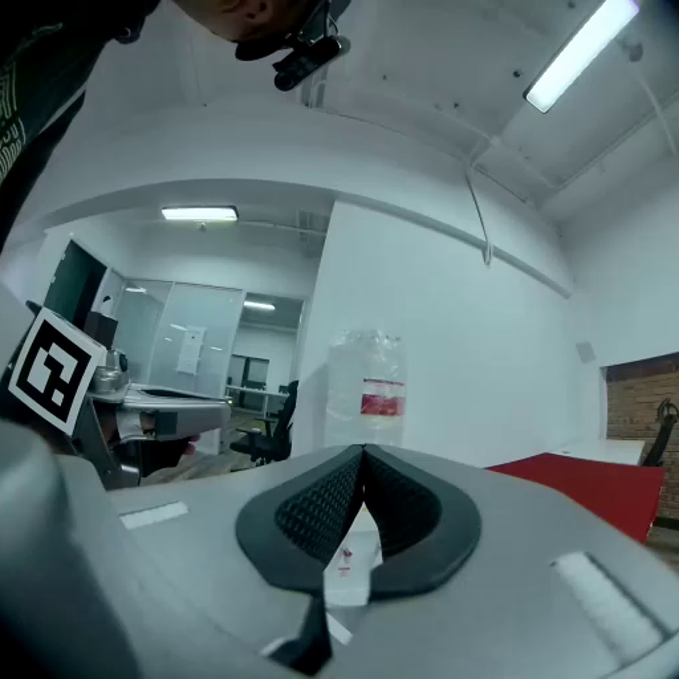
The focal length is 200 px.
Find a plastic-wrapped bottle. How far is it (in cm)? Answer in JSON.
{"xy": [368, 373], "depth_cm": 52.7}
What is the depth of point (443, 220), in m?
0.99
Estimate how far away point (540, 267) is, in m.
1.17
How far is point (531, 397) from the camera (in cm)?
98.3
